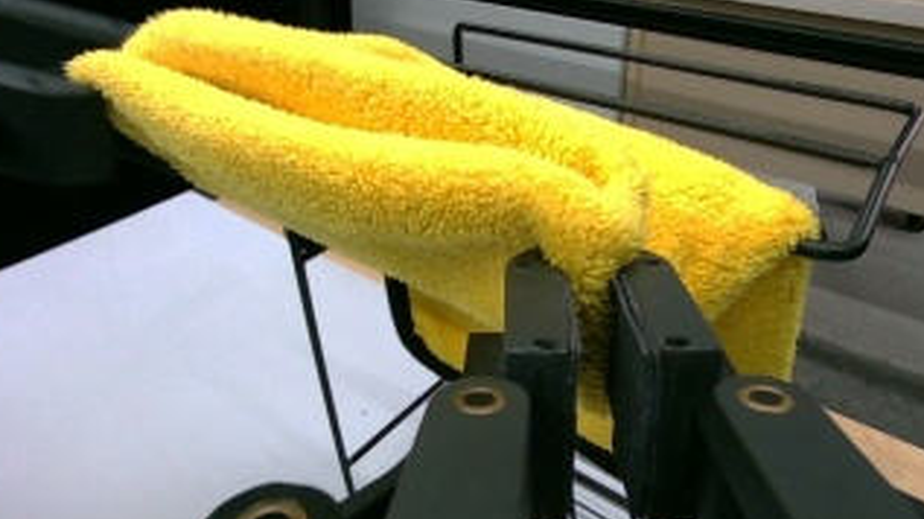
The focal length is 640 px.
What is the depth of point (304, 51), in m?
0.143
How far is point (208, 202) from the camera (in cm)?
68.1
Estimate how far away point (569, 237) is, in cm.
9.8
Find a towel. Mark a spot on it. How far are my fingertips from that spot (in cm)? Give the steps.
Where the fingertips would meet: pixel (576, 293), depth ~ 11.2 cm
Towel: pixel (392, 155), depth ~ 11.3 cm
Forward = object depth - fingertip depth = 11.3 - 11.2 = 0.1 cm
Right of the fingertips ~ -3.3 cm
Down from the fingertips ~ -2.4 cm
Distance = sqrt(forward**2 + right**2 + down**2) = sqrt(0.1**2 + (-3.3)**2 + (-2.4)**2) = 4.1 cm
